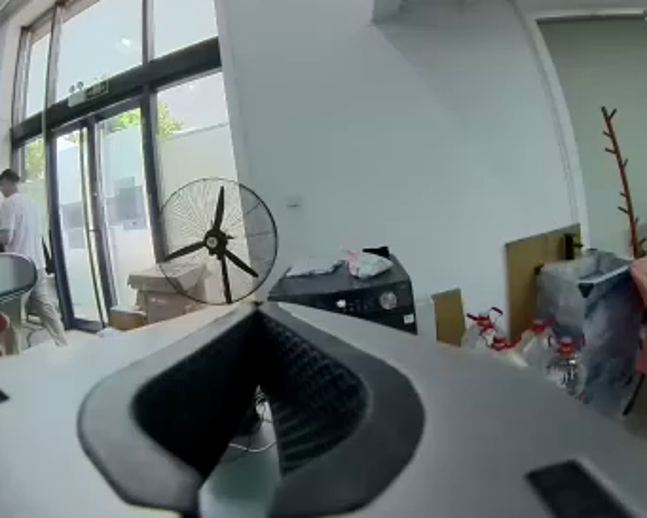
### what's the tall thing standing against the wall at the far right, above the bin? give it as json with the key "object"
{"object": "brown branch-like coat rack"}

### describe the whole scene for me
it's a bright indoor room with pale walls and tall dark-framed glass doors and windows on the left. a big fan, cardboard boxes and a dark front-loading machine are along the back, with plastic bottles and a large bin on the right. the gripper's dark jaws fill the foreground over a light-coloured surface.

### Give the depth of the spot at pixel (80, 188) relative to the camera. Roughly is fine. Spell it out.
Two hundred forty-four centimetres

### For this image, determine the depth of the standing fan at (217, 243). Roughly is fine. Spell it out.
One hundred seventy centimetres

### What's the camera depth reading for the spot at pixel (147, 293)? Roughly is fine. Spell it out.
Two hundred one centimetres

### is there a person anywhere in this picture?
yes, someone is partly visible at the left edge.

